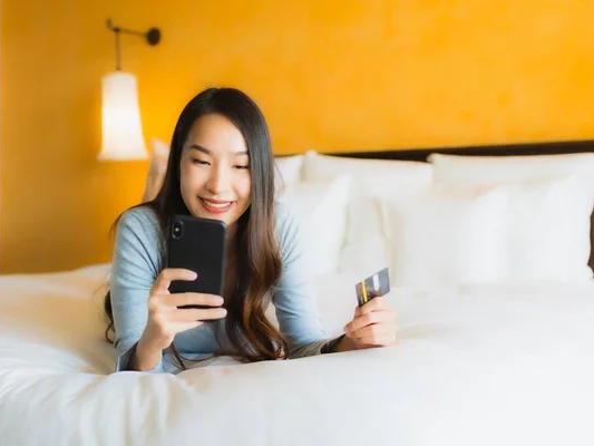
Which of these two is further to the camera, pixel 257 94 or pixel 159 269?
pixel 257 94

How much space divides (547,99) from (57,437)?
1938 mm

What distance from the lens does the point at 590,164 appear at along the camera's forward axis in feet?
6.29

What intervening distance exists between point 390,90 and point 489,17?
0.45 meters

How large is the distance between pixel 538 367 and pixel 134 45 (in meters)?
2.78

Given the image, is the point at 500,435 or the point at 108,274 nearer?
the point at 500,435

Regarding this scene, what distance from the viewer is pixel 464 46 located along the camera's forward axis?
7.50ft

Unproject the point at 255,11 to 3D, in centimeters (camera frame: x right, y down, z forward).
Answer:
(-19, -97, 282)

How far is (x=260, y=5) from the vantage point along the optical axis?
2.81 m

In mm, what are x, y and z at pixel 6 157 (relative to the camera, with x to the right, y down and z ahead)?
(-1771, -397, 3733)

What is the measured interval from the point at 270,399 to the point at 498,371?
40cm

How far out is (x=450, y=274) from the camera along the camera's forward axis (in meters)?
1.78

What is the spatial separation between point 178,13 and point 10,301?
1.94m

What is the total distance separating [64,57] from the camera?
3.48 meters

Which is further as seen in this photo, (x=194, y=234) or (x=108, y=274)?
(x=108, y=274)

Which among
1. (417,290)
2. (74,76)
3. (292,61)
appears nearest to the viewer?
(417,290)

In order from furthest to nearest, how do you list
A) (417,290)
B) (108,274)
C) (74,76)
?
1. (74,76)
2. (108,274)
3. (417,290)

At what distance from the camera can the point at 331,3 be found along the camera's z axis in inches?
103

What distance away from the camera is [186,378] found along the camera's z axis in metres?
0.88

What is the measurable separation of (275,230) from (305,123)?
157 cm

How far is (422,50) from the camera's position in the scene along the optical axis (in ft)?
7.80

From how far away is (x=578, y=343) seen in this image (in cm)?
118

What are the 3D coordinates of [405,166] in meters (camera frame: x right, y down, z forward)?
(0.38, -0.20, 2.20)
